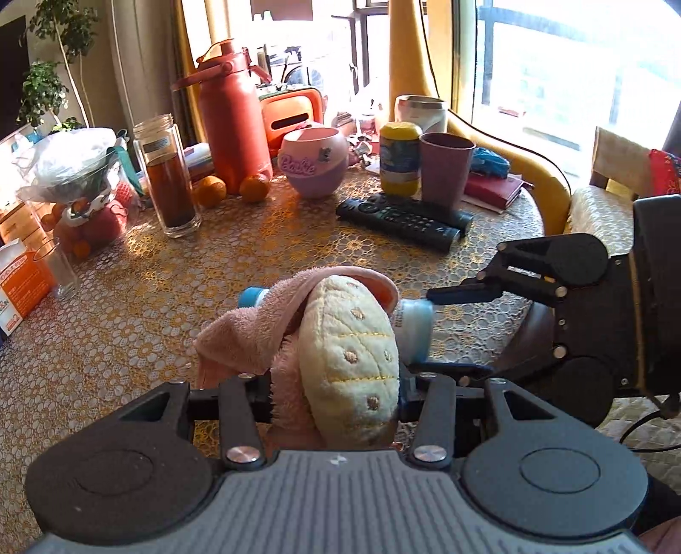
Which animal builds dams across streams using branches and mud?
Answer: The beaver
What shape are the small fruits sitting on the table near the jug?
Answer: Round
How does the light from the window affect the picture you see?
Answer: The window area is very bright and washed out.
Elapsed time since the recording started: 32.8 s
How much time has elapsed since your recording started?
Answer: 32.8 seconds have elapsed since the recording started.
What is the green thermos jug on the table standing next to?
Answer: The thermos jug is red, not green.
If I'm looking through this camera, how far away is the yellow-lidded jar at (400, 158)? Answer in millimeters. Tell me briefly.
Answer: The yellow-lidded jar at (400, 158) is at a depth of 411 millimeters.
